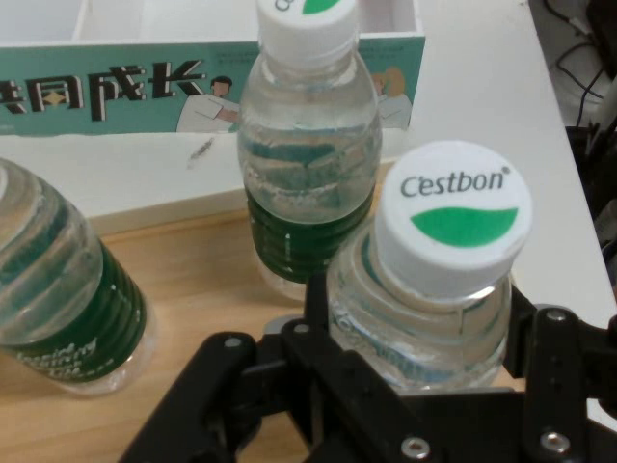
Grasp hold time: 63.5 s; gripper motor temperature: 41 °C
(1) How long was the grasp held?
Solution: 63.5 s
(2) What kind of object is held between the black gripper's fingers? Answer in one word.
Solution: Bottle
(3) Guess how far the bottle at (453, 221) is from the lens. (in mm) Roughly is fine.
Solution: Approx. 136 mm.
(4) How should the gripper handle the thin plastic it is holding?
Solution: Grip it gently but firmly and keep it upright so the thin plastic isn't crushed.
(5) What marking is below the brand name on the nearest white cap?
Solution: A green leaf-like shape
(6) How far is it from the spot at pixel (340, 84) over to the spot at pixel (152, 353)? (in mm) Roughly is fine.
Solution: Approx. 191 mm.
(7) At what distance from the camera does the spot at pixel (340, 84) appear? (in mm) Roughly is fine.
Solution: Approx. 196 mm.
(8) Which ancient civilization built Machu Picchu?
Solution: The Inca
